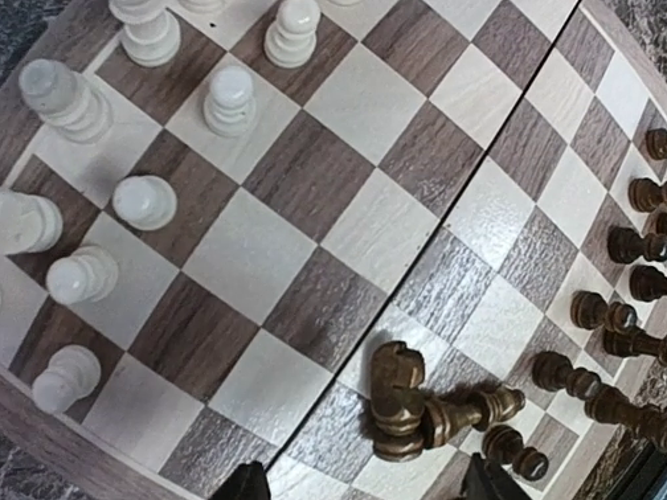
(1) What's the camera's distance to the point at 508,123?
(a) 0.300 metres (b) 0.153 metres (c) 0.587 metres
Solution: (b)
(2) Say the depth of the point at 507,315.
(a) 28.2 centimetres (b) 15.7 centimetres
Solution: (b)
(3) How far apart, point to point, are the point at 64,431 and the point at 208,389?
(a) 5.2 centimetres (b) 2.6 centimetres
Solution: (a)
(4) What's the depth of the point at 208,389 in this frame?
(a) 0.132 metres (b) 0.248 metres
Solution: (a)
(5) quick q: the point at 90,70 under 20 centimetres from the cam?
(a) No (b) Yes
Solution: (b)
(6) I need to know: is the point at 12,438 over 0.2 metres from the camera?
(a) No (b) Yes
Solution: (a)
